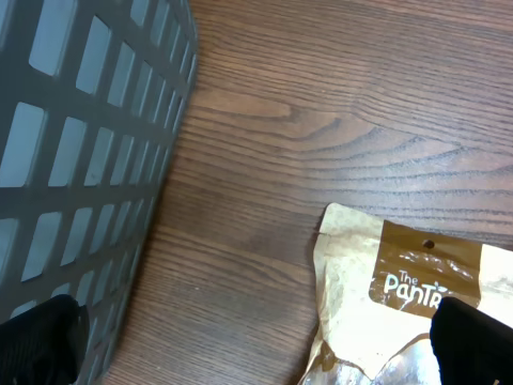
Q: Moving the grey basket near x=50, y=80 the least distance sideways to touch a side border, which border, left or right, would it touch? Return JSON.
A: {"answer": "left"}
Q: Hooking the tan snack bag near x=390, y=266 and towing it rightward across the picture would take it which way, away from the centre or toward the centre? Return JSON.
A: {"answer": "away from the centre"}
